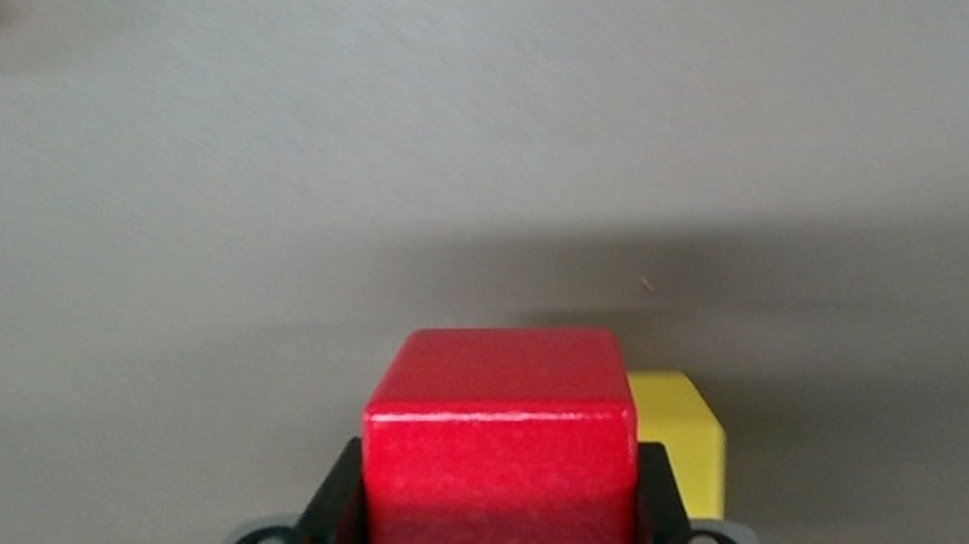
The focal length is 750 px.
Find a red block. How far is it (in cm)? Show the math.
Location: (496, 431)
Opposite edges: (366, 490), (633, 490)
Apparent size = 633 - 366 = 267 px
Physical size ≈ 4.9 cm
Distance from the camera = focal length * physical size / apparent size = 750 * 4.9 / 267 = 13.8 cm
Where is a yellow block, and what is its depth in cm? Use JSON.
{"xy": [675, 416], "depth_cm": 21.5}
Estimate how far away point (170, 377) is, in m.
0.26
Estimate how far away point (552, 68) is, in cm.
25.7
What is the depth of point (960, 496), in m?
0.27
